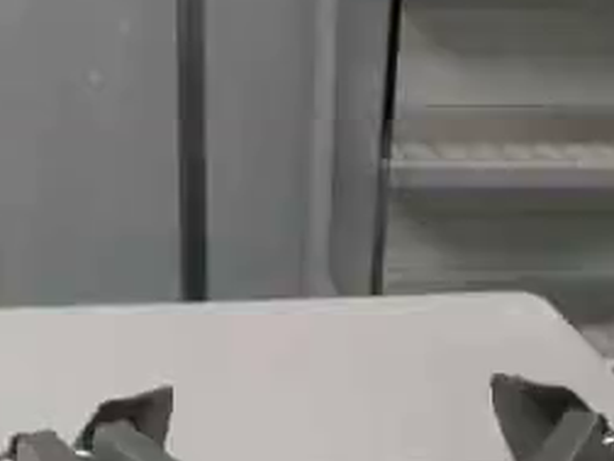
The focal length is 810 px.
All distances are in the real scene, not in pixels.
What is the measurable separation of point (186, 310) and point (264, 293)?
4.466ft

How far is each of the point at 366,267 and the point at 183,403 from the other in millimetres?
780

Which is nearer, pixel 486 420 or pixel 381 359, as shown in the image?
pixel 486 420

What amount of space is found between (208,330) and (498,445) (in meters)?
0.241

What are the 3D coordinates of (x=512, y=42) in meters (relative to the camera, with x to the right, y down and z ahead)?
(0.425, -0.387, 1.659)

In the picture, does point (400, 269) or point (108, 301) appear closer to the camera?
point (400, 269)

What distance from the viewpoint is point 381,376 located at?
0.581 metres

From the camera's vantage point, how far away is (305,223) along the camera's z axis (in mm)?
1979

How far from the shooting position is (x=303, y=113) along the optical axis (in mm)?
1893

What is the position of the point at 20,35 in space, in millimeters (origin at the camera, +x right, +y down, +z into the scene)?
(-624, -424, 1762)

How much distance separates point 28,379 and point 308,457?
209 millimetres

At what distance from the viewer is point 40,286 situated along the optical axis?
1947 millimetres

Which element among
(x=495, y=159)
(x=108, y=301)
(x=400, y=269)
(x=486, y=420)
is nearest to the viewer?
(x=486, y=420)

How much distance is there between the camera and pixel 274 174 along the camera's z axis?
193.1 centimetres

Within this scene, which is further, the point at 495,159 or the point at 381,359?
the point at 495,159

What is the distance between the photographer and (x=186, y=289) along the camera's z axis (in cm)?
198.8

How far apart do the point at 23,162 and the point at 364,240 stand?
0.927 meters

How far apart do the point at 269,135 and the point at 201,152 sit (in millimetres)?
164

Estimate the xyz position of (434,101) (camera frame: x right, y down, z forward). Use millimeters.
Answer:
(265, -267, 1671)

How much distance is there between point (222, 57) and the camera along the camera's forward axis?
6.008 feet

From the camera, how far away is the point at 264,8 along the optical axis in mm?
1808

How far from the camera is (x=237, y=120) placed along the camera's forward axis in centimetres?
188.0

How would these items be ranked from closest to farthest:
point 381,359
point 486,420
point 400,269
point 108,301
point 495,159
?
point 486,420
point 381,359
point 495,159
point 400,269
point 108,301
